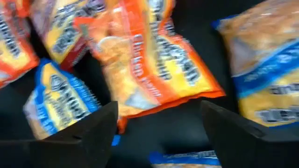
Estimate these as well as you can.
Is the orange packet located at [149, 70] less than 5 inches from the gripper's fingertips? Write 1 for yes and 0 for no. 1
